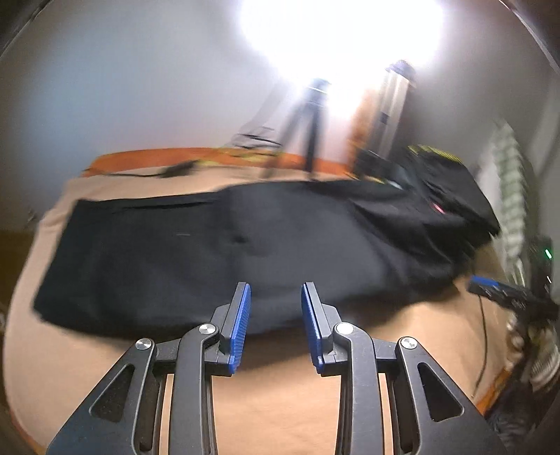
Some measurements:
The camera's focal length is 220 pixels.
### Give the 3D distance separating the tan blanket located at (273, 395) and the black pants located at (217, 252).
16.6 cm

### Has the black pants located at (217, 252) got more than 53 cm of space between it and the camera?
no

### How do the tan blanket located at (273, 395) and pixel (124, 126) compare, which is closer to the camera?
the tan blanket located at (273, 395)

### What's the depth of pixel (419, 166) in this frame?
36.2 cm

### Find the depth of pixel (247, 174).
36.8 cm

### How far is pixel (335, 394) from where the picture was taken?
15.3 cm

